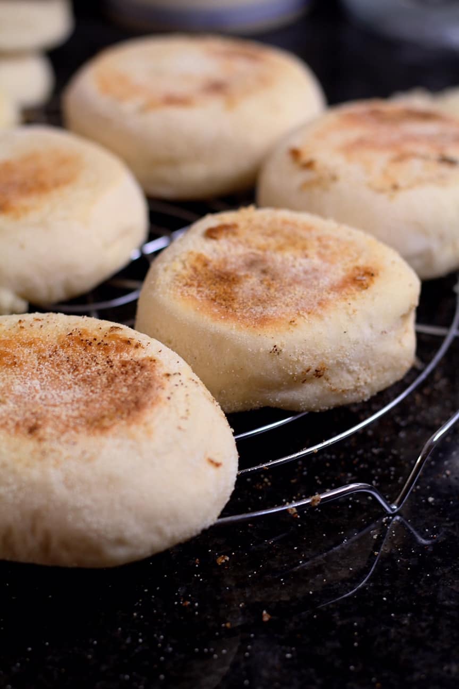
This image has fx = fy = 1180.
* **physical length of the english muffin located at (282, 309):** 9 centimeters
